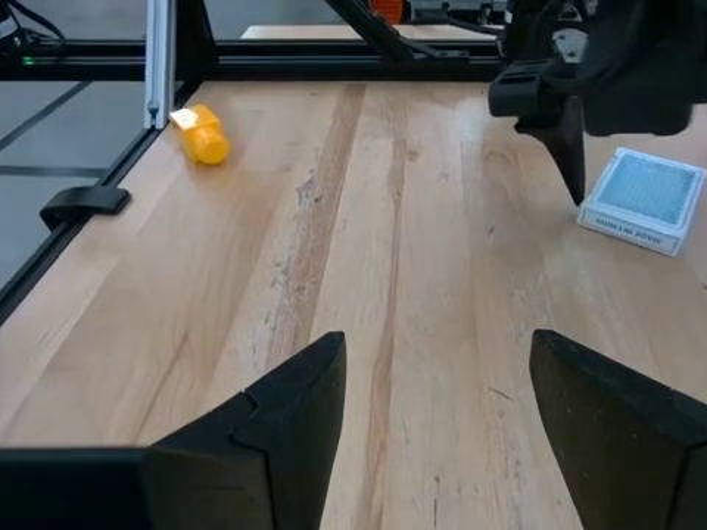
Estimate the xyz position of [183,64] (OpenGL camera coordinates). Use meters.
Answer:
(-0.176, 0.209, -0.511)

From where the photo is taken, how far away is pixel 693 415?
6.1cm

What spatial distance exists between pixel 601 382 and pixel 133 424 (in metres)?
0.23

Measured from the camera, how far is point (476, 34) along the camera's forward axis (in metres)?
0.57

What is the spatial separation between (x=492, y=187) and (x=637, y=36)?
0.571ft

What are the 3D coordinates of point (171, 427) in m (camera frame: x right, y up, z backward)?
(-0.087, -0.079, -0.237)

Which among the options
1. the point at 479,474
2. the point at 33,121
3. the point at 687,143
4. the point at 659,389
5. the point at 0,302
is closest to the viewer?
the point at 659,389

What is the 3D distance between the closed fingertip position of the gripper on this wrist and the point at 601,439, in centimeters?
4.1

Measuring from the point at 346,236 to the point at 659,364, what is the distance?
0.20 metres

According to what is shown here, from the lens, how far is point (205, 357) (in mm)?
266

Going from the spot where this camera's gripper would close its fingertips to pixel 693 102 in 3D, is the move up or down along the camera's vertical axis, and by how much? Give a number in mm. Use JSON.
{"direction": "up", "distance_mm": 89}

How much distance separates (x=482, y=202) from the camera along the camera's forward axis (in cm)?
34.8

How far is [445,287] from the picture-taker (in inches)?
11.38

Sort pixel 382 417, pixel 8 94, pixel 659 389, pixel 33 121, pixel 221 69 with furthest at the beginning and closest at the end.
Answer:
pixel 8 94 → pixel 33 121 → pixel 221 69 → pixel 382 417 → pixel 659 389

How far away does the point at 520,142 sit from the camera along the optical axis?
0.41 meters

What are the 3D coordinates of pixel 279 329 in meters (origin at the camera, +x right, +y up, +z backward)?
(-0.042, -0.037, -0.276)

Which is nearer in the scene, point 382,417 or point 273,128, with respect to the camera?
point 382,417

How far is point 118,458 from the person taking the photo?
0.117ft

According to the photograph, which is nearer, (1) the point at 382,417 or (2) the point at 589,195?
(1) the point at 382,417

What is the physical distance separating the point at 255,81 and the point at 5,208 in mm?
1646

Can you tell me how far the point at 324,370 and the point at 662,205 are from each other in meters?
0.31

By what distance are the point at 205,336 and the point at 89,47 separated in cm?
47.0

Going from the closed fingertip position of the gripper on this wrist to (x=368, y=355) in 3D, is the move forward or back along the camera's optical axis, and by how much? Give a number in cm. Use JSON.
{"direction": "forward", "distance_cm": 15.0}

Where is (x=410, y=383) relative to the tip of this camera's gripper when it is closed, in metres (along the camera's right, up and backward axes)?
(0.010, -0.042, -0.135)

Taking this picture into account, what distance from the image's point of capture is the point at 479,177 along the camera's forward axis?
37.2cm

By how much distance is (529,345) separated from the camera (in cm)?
25.3

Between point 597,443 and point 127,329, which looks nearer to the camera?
point 597,443
